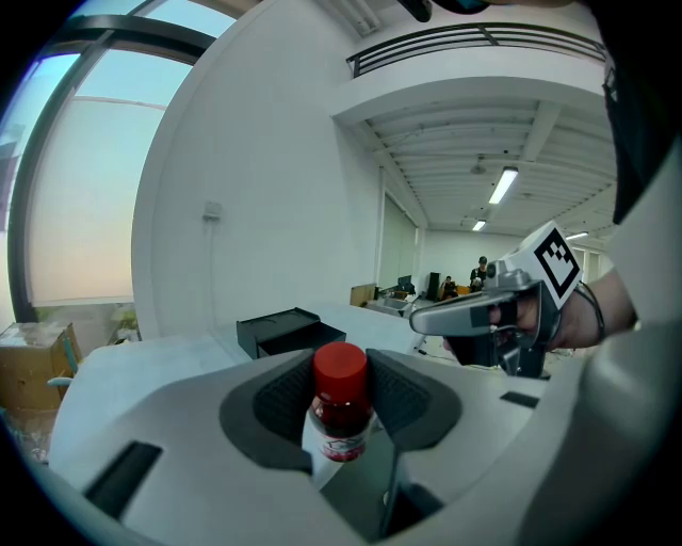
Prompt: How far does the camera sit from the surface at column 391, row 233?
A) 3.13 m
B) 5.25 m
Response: A) 3.13 m

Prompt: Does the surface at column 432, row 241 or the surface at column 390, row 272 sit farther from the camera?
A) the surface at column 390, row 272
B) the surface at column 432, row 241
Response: B) the surface at column 432, row 241

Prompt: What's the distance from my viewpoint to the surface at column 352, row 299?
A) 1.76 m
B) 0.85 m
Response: A) 1.76 m

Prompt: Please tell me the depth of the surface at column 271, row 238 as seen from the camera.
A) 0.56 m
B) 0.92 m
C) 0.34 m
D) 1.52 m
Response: B) 0.92 m

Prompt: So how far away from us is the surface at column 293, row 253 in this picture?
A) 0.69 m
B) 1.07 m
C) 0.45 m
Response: B) 1.07 m

